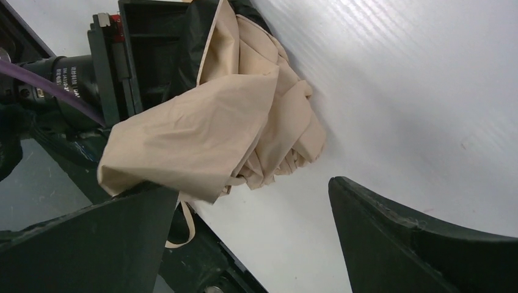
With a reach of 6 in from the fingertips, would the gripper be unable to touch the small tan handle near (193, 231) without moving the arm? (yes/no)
yes
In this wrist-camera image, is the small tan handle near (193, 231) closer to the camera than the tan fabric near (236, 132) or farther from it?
farther
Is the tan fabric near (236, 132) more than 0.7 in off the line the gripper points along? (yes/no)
yes
